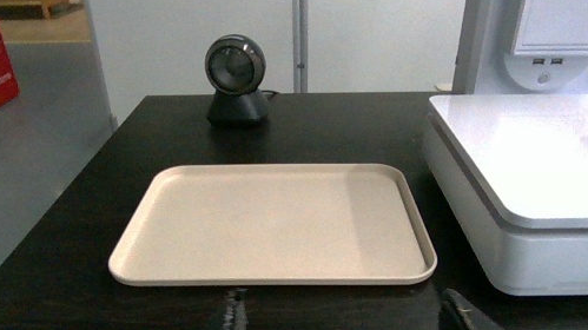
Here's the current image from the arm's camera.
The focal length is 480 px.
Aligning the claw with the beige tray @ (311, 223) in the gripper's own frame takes 1 cm to the right and 21 cm down.
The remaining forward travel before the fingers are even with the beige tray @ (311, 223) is 35 cm.
